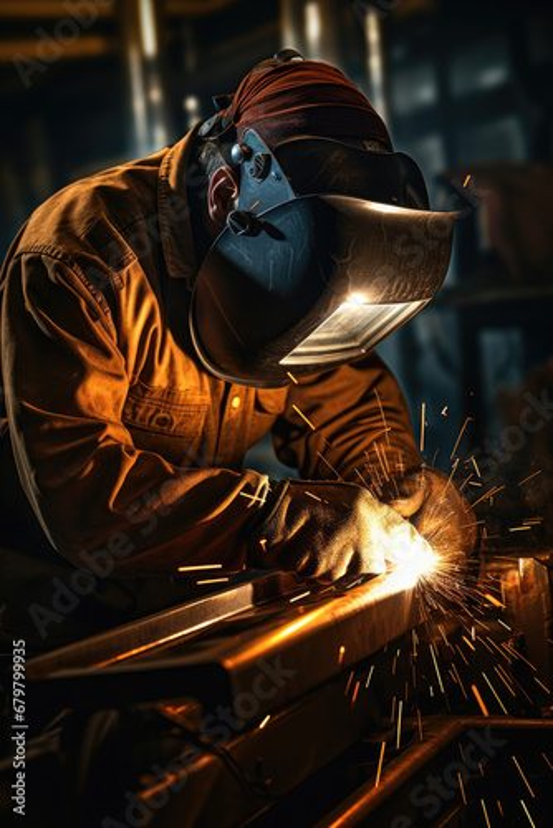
Q: Guess how far the red bandana is from the lens. Use a full sentence.
A: From the lens, the red bandana is about 1.47 m away.
Q: how far away is the welding helmet from the camera in this shot
Use a full sentence.
A: The range from the camera to the welding helmet is 1.40 m.
Q: From the camera, how far is the work glove at pixel [331, 532]? Use a full sentence.
A: The z-distance from the camera to the work glove at pixel [331, 532] is 1.45 m.
